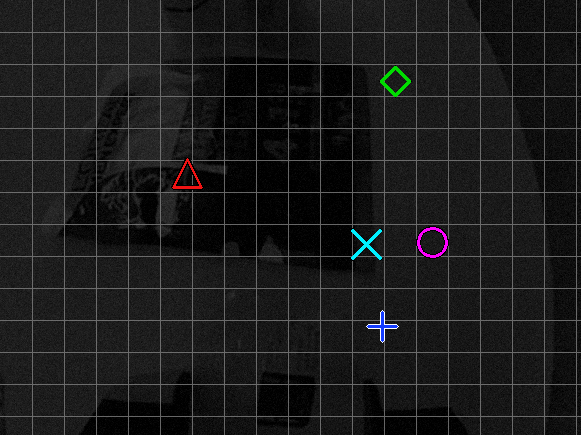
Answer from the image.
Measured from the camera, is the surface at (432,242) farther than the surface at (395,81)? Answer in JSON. {"result": false}
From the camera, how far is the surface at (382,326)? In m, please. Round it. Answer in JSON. {"result_m": 0.13}
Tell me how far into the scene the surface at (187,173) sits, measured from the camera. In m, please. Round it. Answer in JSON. {"result_m": 0.15}
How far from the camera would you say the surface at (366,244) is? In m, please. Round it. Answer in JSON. {"result_m": 0.14}
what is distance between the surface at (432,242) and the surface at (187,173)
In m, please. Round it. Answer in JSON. {"result_m": 0.12}
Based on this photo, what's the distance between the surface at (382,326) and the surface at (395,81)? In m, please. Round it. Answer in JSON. {"result_m": 0.14}
